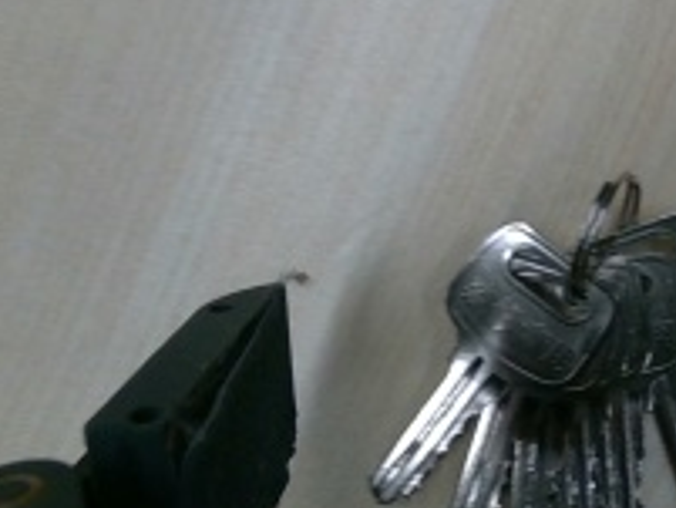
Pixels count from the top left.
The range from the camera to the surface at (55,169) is 131 mm.
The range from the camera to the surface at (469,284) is 116 mm.
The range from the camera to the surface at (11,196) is 133 mm.
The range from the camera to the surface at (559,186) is 115 mm.
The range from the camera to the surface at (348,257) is 122 mm.
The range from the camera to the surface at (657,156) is 111 mm.
